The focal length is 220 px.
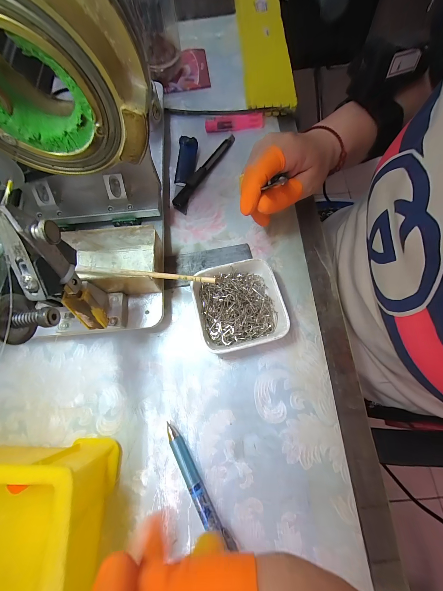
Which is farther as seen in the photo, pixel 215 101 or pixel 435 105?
pixel 215 101

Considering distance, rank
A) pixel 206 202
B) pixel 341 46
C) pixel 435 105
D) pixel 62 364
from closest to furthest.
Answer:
pixel 435 105 < pixel 62 364 < pixel 206 202 < pixel 341 46

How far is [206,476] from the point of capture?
190 millimetres

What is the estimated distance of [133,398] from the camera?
211mm

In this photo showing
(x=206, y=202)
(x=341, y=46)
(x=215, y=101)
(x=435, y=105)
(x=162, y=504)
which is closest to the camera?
(x=435, y=105)

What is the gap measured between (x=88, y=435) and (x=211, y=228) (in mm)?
240

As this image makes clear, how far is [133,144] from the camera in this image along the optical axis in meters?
0.15

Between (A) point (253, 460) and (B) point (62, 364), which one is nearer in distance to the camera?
(A) point (253, 460)

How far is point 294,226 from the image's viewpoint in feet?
0.85

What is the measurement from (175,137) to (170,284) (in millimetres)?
224

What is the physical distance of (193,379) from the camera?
0.21 metres

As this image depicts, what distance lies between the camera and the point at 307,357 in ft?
0.71

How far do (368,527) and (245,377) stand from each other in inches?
5.73

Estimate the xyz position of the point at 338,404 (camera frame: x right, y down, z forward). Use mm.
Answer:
(106, 98, 203)

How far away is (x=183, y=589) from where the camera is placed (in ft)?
0.26

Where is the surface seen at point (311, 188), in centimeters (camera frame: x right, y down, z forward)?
(8.3, -9.7, 20.5)

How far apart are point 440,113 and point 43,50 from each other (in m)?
0.24

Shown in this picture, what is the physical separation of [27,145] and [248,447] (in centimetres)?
27.9

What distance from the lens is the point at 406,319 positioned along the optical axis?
0.17m

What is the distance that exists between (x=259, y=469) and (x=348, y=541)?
0.08 metres

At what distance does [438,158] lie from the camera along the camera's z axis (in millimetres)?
153

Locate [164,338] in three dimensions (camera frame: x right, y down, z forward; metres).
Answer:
(-0.058, 0.044, 0.227)

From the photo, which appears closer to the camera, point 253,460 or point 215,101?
point 253,460
